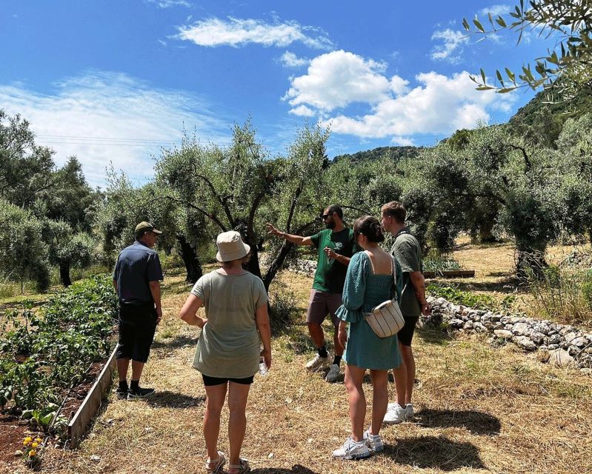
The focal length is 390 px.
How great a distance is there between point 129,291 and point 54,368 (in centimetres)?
128

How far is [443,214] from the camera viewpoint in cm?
1462

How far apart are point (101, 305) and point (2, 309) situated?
7934 millimetres

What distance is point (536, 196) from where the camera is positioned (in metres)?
12.2

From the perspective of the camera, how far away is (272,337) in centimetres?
753

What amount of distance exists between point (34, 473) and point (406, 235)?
12.9ft

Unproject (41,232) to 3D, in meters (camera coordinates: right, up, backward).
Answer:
(-11.39, 0.22, -17.53)

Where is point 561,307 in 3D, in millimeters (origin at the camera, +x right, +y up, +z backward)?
(4787, -1273, -7059)

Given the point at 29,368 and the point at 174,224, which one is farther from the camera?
the point at 174,224

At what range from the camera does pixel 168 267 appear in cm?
2561

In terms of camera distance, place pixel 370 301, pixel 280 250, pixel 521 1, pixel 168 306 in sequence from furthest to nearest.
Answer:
pixel 168 306
pixel 280 250
pixel 370 301
pixel 521 1

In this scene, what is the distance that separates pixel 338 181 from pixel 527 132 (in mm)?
35992

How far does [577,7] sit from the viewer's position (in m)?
2.09

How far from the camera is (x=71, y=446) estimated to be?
3.66 m

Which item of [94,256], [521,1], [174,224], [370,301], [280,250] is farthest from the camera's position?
[94,256]

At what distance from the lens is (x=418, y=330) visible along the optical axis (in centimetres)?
781

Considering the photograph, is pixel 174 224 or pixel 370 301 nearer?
pixel 370 301

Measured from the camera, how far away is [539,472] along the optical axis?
10.5 ft

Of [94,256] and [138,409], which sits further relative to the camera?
[94,256]

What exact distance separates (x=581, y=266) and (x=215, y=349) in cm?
918

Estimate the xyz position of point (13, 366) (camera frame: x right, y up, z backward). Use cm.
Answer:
(-336, -154, -467)

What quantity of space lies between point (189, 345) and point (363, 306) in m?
4.89

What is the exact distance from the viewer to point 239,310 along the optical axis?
9.93ft
